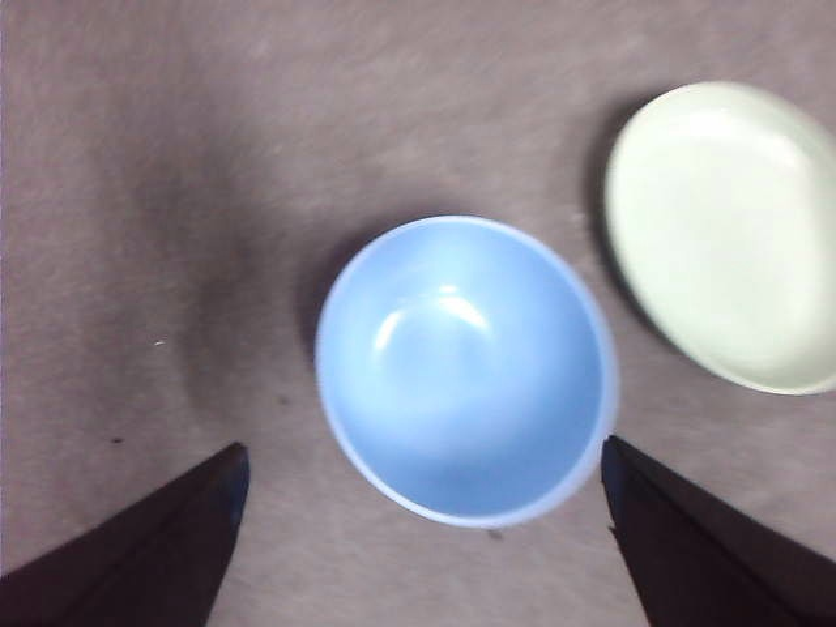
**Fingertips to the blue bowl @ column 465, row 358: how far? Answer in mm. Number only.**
190

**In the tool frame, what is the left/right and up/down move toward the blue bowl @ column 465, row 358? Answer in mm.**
19 to the right; 60 down

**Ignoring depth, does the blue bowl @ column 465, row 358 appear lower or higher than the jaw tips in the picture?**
higher

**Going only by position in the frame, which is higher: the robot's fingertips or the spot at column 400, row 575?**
the robot's fingertips

